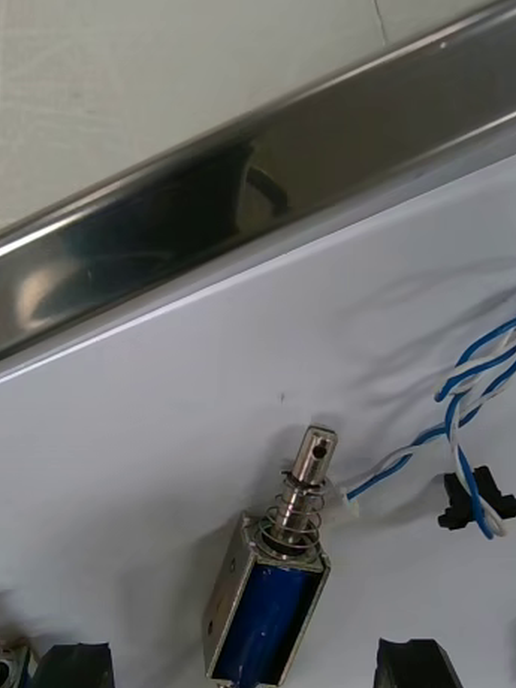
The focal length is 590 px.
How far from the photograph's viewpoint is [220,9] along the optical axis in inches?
3.47

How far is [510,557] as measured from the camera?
125mm

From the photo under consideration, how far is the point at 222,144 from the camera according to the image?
6.4 cm

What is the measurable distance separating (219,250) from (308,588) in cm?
6.6

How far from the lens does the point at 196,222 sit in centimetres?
6.6

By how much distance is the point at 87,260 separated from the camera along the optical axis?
0.215 ft

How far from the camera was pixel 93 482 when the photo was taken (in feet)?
0.338

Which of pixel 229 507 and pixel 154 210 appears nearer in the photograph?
pixel 154 210

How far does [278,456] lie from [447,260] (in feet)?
0.150

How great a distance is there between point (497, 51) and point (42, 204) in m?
0.065

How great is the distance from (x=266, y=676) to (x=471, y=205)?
9.3 cm

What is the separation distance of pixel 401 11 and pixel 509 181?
32mm

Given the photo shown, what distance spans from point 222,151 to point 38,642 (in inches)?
3.96

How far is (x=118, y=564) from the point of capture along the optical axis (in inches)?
4.29

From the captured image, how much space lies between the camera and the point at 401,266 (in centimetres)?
10.1

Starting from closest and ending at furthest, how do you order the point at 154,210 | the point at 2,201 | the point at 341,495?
the point at 154,210 < the point at 2,201 < the point at 341,495

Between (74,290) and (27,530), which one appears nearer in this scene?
(74,290)

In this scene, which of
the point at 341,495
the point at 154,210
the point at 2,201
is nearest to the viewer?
the point at 154,210

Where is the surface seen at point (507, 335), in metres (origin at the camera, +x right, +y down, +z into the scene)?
(0.046, -0.001, 0.108)

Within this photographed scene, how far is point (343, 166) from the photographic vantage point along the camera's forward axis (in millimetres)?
67

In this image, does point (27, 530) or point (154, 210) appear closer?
point (154, 210)

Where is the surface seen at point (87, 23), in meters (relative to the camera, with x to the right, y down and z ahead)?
(-0.024, -0.045, 0.086)

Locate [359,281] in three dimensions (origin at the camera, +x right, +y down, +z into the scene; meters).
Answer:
(0.017, -0.010, 0.100)
